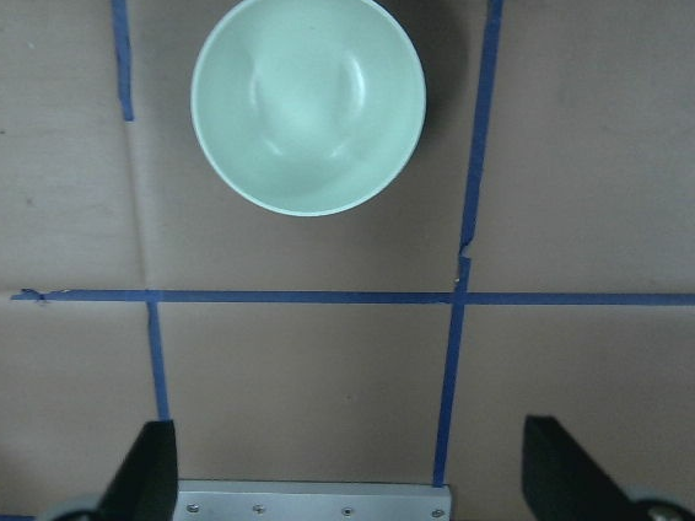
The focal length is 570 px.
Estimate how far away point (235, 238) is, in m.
0.42
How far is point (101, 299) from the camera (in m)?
0.44
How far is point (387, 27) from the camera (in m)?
0.32
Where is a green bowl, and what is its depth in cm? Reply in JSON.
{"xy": [308, 90], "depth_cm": 37.4}
